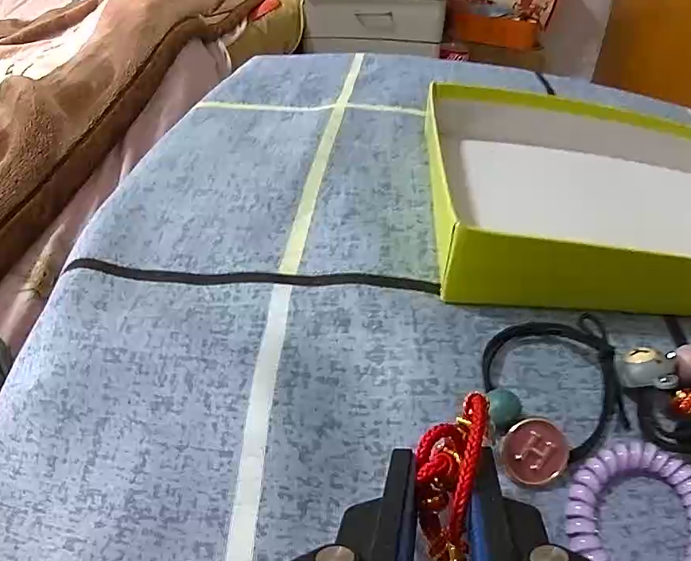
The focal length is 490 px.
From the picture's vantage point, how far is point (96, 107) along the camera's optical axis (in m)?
0.529

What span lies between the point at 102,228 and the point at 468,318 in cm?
16.7

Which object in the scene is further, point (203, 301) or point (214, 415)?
point (203, 301)

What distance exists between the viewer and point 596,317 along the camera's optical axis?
167mm

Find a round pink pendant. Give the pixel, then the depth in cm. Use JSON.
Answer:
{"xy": [532, 454], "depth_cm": 12.4}

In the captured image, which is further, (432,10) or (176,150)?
(432,10)

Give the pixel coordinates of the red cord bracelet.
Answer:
(446, 477)

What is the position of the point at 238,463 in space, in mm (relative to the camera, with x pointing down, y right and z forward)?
(50, -32, 130)

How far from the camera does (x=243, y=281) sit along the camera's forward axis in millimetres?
184

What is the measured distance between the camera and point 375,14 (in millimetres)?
1195

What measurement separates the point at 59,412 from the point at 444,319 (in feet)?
0.451

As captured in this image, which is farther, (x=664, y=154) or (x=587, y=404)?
(x=664, y=154)

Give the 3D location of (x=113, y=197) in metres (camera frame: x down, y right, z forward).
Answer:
(-0.044, -0.120, 0.229)

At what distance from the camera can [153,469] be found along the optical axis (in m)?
0.126

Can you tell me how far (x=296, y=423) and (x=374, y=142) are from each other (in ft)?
0.587

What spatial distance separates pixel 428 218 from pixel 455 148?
0.239 feet

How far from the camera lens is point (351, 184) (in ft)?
0.769

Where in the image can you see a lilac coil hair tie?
(642, 514)

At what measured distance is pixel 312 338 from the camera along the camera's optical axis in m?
0.163

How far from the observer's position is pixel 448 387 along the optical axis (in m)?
0.148
